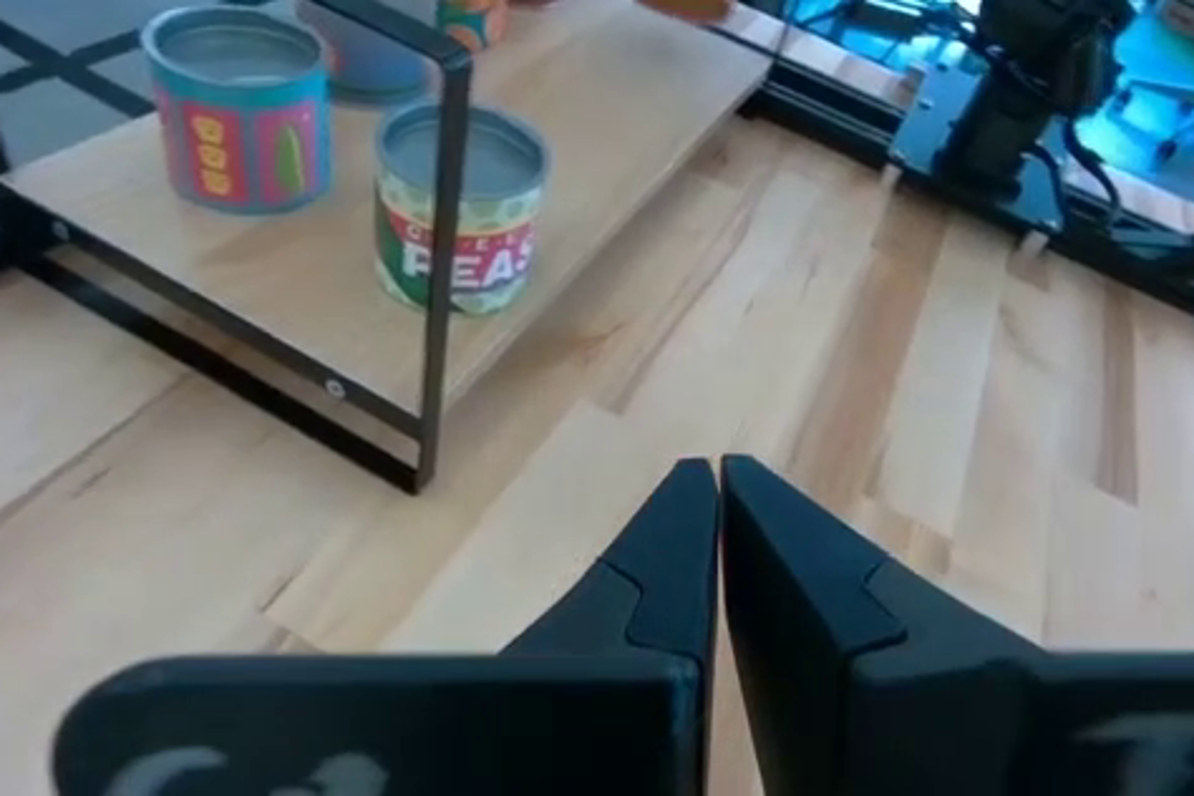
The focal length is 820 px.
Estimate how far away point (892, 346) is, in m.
0.450
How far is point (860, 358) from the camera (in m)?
0.436
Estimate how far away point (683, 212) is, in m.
0.493
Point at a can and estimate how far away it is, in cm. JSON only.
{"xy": [238, 61], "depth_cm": 31.6}
